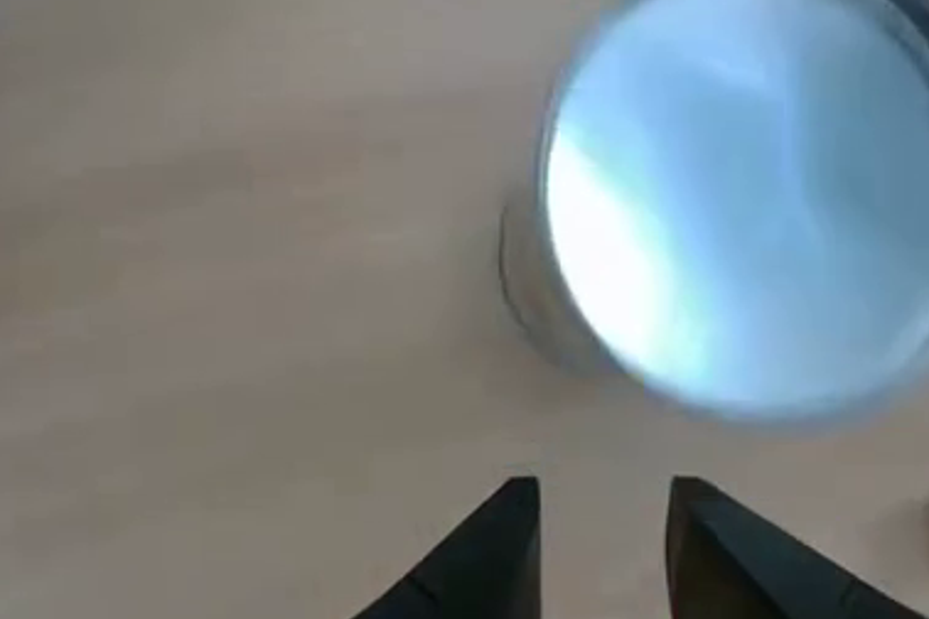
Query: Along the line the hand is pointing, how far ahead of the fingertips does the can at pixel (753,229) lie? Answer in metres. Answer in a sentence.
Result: The gripper's remaining advance to be level with the can at pixel (753,229) is 0.027 metres.
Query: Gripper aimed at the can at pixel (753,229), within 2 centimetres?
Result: no
